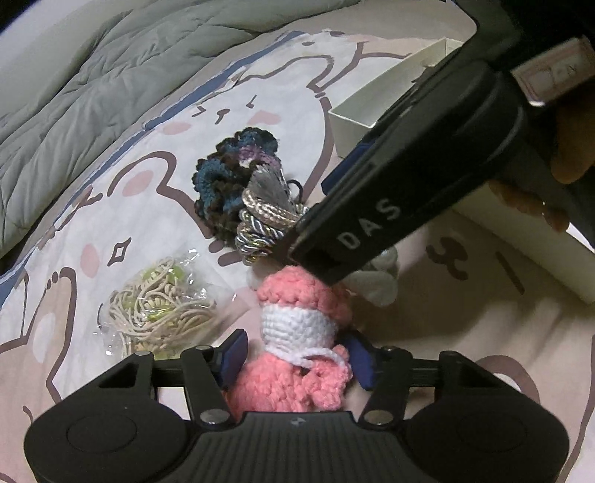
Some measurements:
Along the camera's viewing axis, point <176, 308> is 16cm out.
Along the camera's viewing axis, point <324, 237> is 8cm out.
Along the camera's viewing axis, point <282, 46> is 39cm out.
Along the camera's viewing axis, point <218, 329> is 18cm out.
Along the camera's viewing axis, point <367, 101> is 23cm out.
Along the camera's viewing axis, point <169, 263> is 19cm out.
